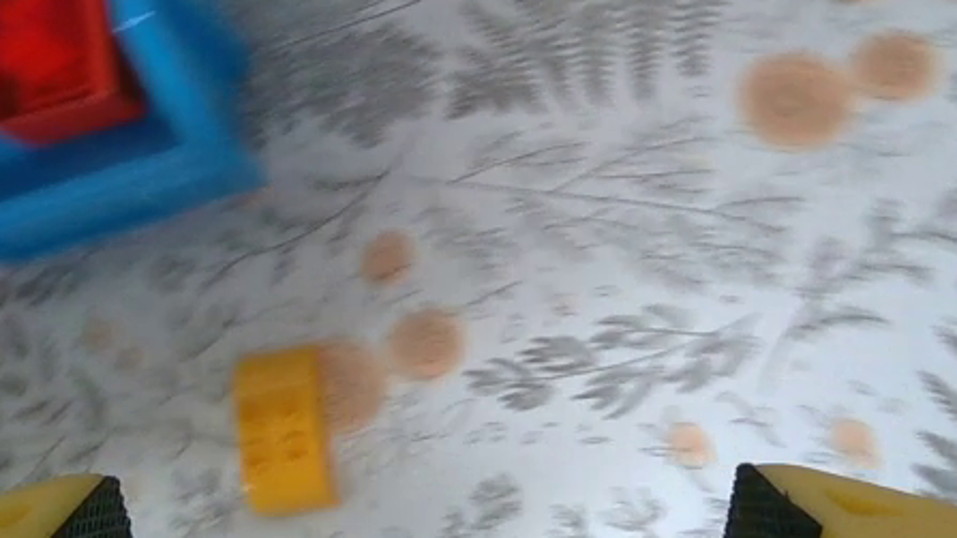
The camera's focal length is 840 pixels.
[INFO] the yellow lego at (283, 427) longest visible dimension: 6.3 cm
[INFO] the yellow lego at (283, 427) span across: 3.6 cm
[INFO] distance the red lego at (52, 31) to the yellow lego at (283, 427): 19.1 cm
